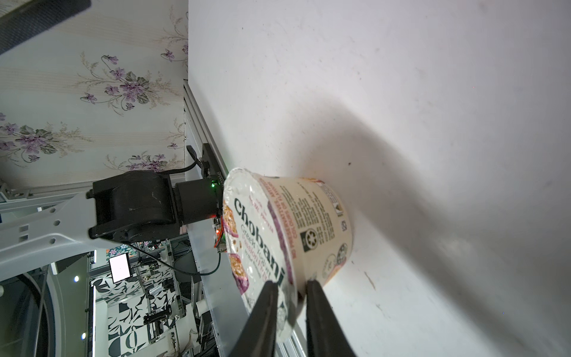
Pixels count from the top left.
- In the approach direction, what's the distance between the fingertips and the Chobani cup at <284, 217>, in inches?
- 0.3 in
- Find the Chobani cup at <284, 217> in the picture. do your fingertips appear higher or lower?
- lower
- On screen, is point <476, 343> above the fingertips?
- no
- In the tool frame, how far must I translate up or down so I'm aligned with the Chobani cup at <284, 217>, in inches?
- 1.3 in up
